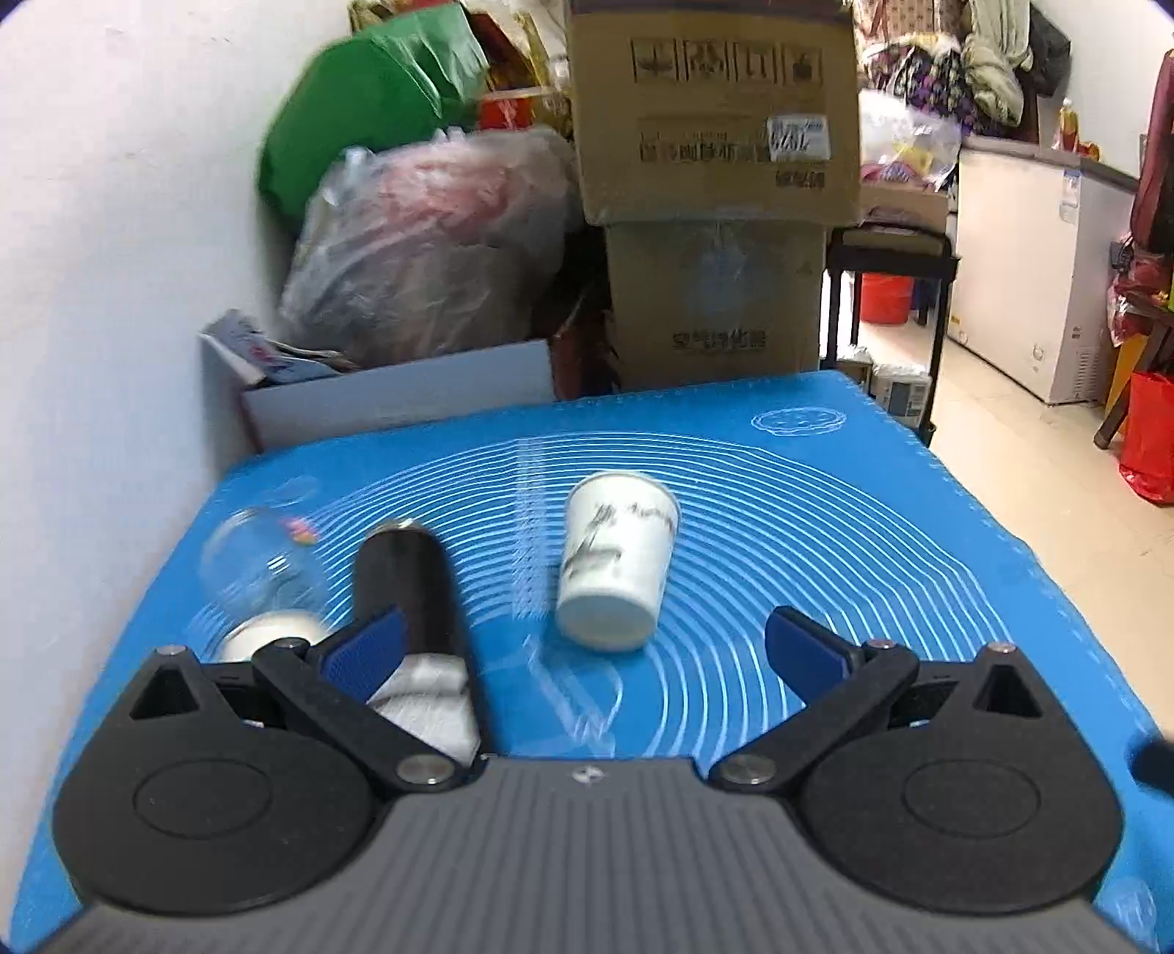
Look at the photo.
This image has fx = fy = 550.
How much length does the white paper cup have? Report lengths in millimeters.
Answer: 102 mm
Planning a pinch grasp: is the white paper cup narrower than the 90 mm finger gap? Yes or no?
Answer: Yes
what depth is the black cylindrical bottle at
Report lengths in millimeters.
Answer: 252 mm
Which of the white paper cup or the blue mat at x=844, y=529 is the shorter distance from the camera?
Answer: The white paper cup
